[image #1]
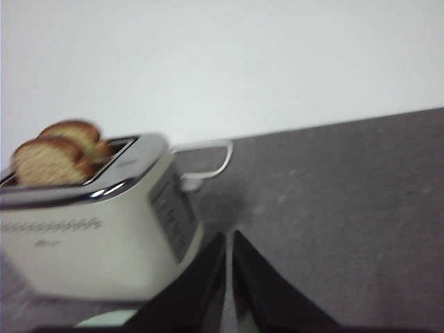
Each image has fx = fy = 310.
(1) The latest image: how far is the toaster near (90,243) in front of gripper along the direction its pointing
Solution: Roughly 18.1 centimeters.
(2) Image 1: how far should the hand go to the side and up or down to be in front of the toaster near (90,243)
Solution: It needs 14.8 centimeters to the left and 12.9 centimeters down.
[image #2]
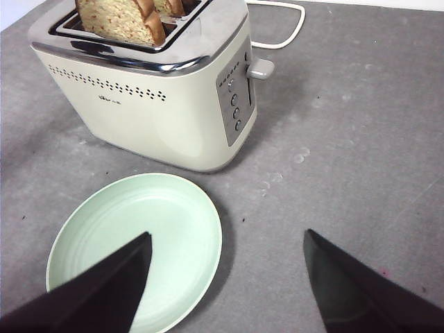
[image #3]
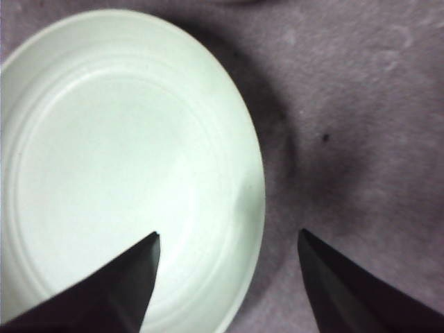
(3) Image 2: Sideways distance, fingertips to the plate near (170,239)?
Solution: That's 6.9 centimeters to the left.
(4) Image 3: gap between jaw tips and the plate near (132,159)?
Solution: About 9.0 centimeters.
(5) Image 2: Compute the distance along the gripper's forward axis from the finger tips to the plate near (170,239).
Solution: That'd be 21.5 centimeters.
